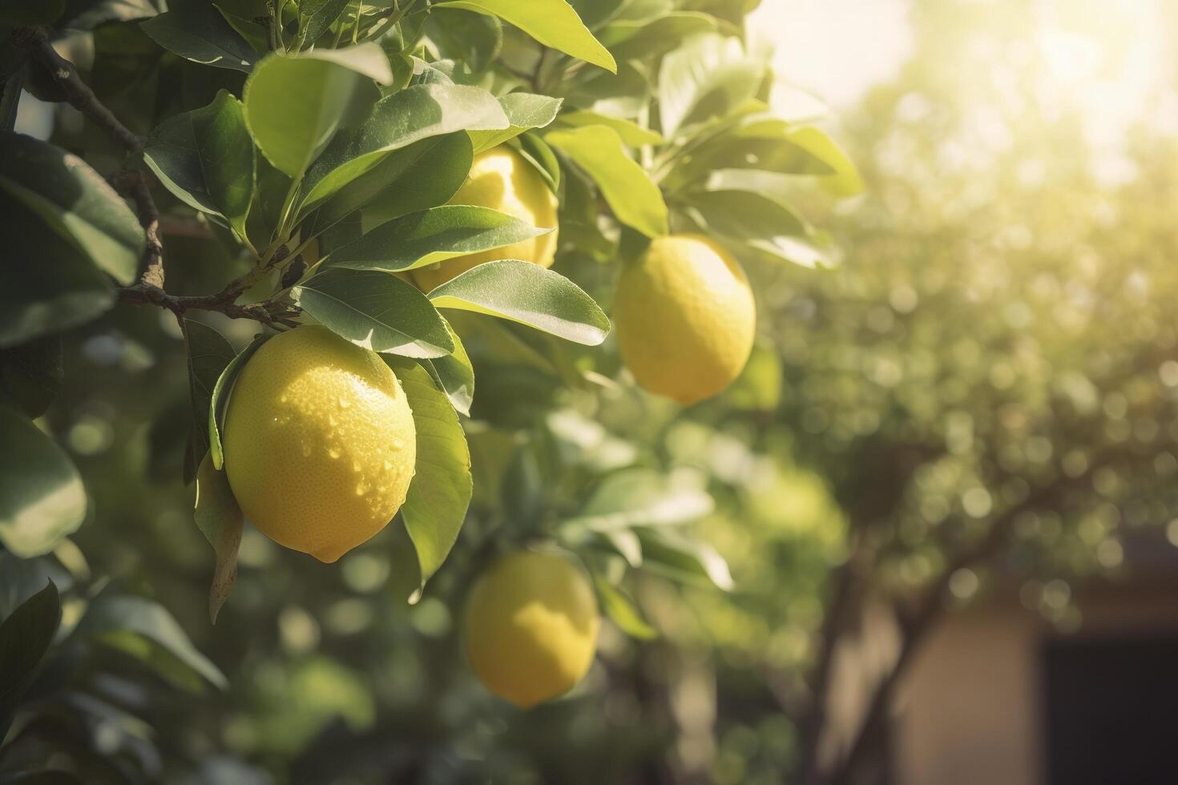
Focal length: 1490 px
width (the lemon at 318,443) = 2.5 in
d(the lemon at 318,443, the green leaf at 435,471) = 2.6 in
the green leaf at 435,471 depth value = 21.9 in
